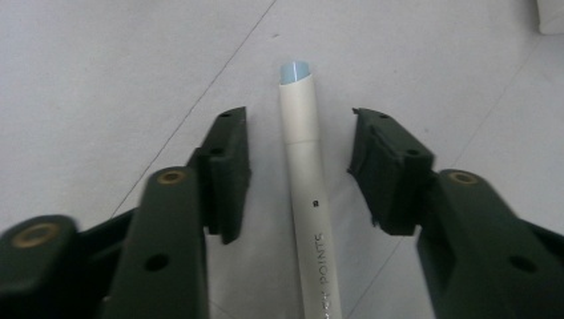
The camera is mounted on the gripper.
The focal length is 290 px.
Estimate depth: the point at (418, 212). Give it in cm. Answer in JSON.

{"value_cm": 7.6}

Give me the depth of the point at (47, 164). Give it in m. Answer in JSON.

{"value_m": 0.106}

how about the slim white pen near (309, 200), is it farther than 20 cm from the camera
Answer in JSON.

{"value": false}

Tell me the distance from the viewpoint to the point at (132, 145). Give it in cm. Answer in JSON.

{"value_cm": 10.6}

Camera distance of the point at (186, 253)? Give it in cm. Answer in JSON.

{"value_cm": 5.2}

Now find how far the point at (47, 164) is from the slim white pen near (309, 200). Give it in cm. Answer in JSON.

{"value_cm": 9.7}

